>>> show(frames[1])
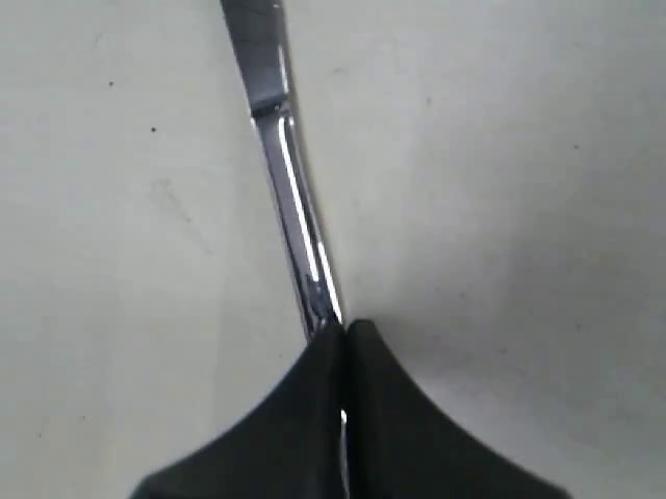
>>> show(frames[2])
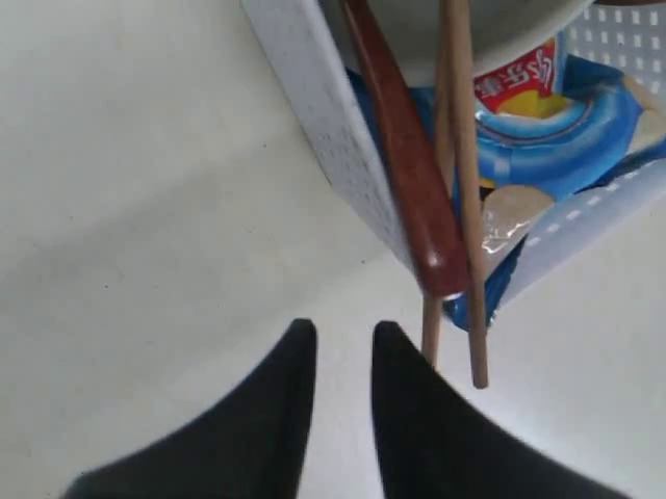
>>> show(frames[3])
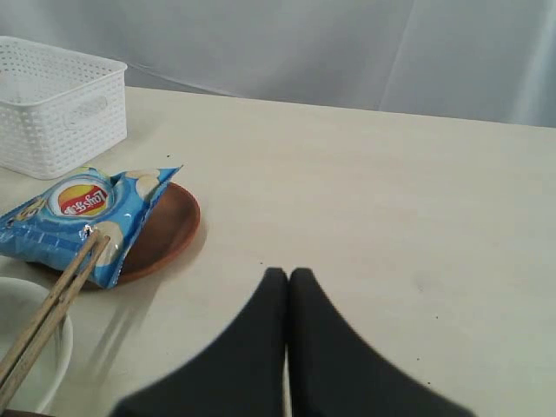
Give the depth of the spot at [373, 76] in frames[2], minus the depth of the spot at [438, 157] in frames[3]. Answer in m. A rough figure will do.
-0.41 m
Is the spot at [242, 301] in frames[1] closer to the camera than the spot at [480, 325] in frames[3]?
yes
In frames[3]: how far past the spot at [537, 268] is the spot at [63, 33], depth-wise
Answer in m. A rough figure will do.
0.46 m
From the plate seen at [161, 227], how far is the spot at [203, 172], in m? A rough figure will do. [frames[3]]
0.11 m
